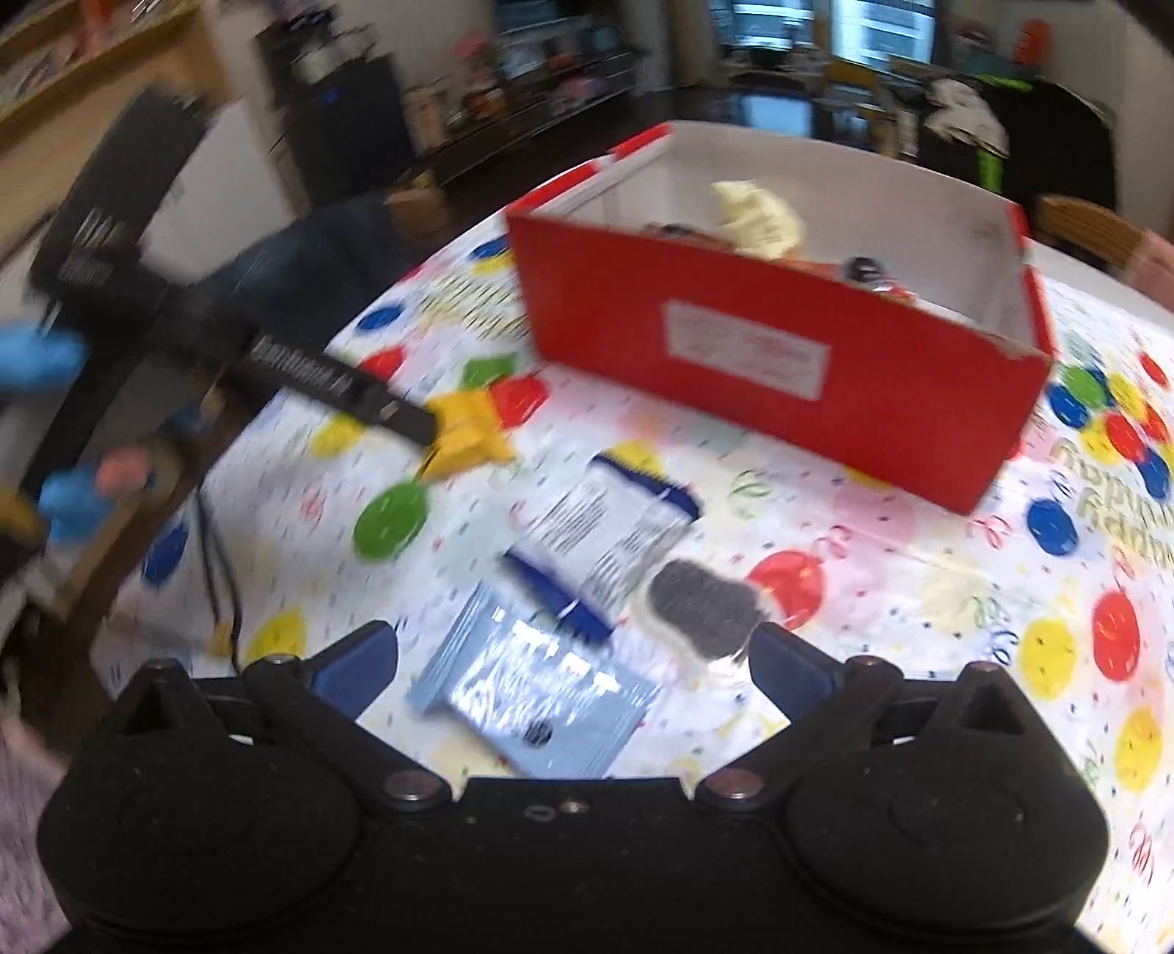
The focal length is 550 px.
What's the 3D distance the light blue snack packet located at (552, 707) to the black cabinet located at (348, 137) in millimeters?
2356 mm
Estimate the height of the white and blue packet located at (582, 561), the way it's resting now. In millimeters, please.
18 mm
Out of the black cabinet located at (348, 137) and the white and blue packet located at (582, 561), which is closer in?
The white and blue packet
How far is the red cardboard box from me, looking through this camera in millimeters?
200 mm
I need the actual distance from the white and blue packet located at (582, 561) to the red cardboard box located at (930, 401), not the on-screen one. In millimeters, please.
170 mm
